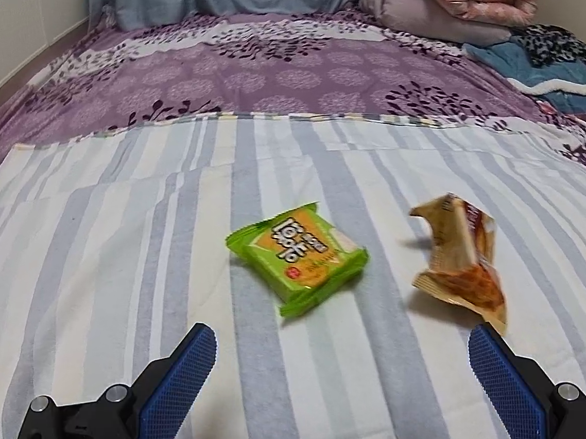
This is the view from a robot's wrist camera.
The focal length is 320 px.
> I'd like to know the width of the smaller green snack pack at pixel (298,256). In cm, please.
Roughly 6.0 cm.
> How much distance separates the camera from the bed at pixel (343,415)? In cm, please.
About 15.8 cm from the camera.
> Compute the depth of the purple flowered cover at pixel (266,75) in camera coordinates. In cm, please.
I'd say 59.8 cm.
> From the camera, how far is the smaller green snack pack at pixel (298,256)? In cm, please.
Roughly 20.0 cm.
